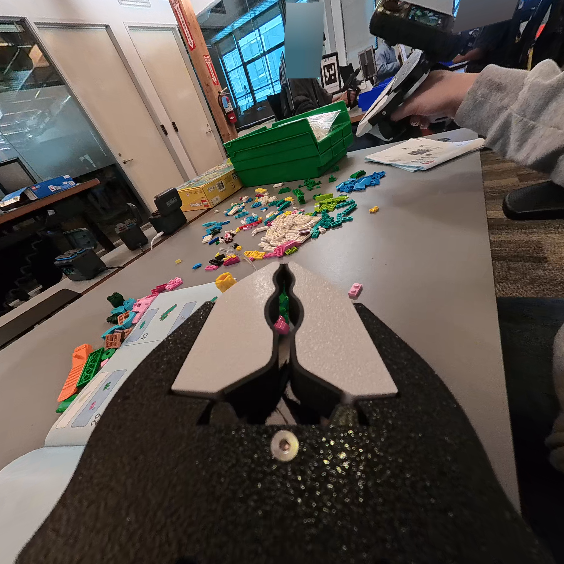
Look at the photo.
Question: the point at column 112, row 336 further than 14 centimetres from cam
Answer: Yep

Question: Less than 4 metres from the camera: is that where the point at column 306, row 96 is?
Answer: Yep

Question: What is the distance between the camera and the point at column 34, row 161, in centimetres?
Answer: 280.3 centimetres

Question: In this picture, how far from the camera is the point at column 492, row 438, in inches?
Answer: 4.8 inches

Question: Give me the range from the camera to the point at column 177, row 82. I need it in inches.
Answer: 161.7 inches

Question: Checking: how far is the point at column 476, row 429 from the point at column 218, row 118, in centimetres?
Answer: 409.8 centimetres

